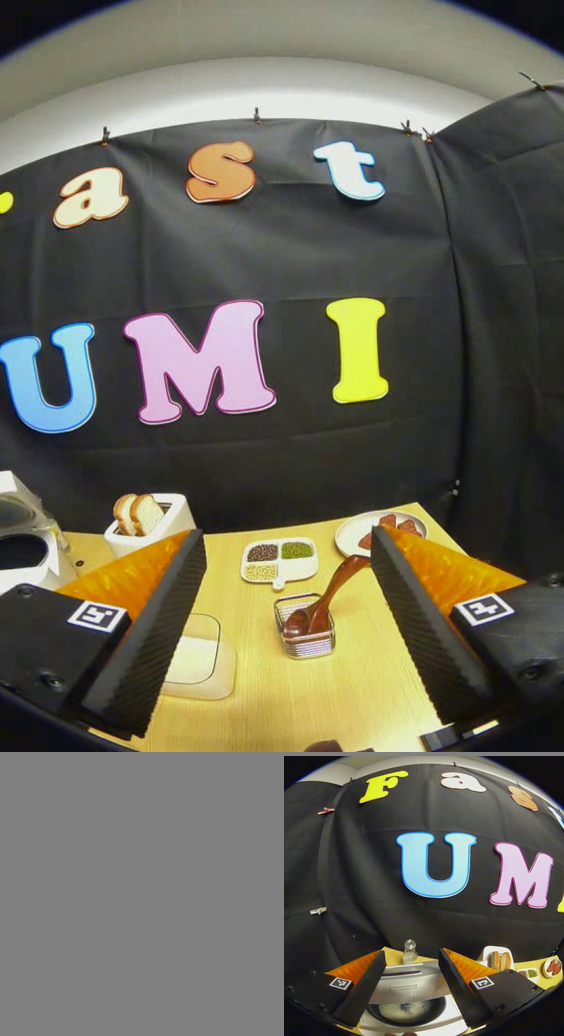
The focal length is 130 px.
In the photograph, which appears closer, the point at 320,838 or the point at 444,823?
the point at 444,823

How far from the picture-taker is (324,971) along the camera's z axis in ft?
1.72

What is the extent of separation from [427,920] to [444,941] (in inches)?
5.94

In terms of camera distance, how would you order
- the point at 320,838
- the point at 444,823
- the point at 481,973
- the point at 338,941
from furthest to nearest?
the point at 338,941
the point at 320,838
the point at 444,823
the point at 481,973

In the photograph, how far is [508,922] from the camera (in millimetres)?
474

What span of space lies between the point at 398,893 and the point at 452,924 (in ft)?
0.94

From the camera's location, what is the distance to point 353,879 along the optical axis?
55.9 centimetres

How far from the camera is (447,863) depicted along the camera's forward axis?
47.4 cm

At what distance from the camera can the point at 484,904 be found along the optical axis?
486 millimetres

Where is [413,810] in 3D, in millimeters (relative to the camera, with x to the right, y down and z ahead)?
(-31, -432, 428)

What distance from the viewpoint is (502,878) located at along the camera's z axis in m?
0.44

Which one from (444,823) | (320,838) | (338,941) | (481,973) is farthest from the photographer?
(338,941)

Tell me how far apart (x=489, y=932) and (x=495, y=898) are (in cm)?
18.7

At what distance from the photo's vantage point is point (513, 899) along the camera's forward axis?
1.481 feet

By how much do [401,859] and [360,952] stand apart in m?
0.75

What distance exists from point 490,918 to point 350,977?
554 mm

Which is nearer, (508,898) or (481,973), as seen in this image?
(481,973)

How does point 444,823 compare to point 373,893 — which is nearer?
point 444,823

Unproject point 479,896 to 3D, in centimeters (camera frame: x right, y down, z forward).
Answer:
(22.9, 0.0, 48.2)

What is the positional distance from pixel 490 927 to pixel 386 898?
50.9 centimetres

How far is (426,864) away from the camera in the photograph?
489 mm

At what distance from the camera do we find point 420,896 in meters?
0.53

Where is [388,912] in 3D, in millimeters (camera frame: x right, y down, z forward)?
(-166, 91, 567)
